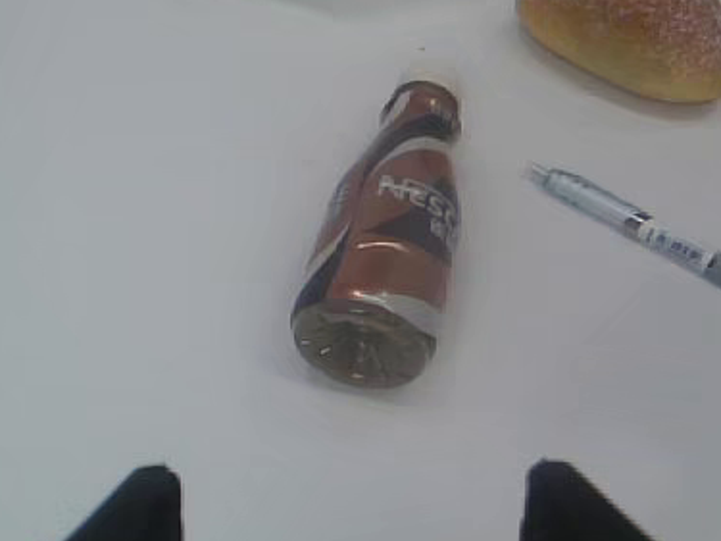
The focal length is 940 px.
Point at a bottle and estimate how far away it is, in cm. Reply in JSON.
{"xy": [368, 309], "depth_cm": 35.2}
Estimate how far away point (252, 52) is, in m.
0.517
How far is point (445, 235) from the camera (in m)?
0.384
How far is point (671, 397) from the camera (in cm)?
39.2
